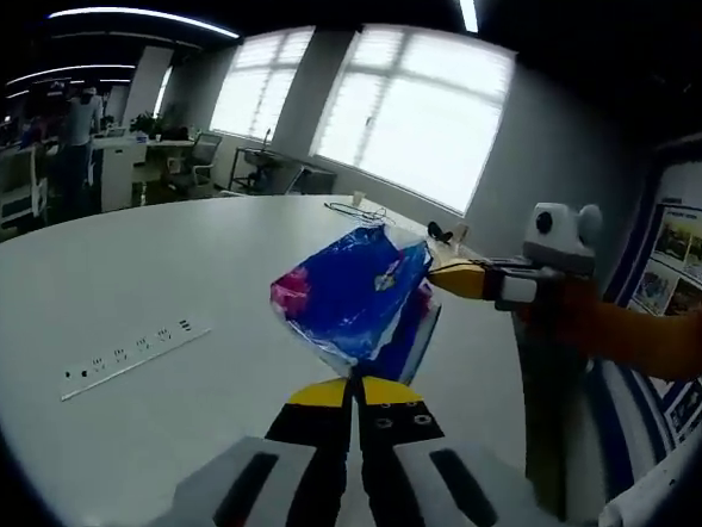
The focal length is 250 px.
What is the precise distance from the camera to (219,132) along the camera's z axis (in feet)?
10.699

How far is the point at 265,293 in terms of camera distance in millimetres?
480

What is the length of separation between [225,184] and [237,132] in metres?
0.928

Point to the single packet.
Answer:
(358, 299)

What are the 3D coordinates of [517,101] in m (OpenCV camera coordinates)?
(1.430, -1.404, 1.469)

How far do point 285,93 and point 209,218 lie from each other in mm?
2865

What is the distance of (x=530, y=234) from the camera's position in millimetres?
220

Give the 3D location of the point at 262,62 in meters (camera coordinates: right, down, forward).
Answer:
(-1.331, -3.001, 2.684)

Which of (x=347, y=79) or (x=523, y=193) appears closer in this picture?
(x=523, y=193)

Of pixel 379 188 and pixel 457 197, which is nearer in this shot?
pixel 457 197

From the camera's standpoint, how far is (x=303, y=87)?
242.0 centimetres

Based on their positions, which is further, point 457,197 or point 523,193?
point 457,197

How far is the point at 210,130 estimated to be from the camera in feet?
11.230

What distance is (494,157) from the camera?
1733 mm

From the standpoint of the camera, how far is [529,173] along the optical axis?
1.597 meters

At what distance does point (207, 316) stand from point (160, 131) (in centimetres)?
337.0

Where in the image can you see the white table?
(110, 283)

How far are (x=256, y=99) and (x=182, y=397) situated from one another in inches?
150.54

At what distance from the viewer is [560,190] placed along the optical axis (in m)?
1.481
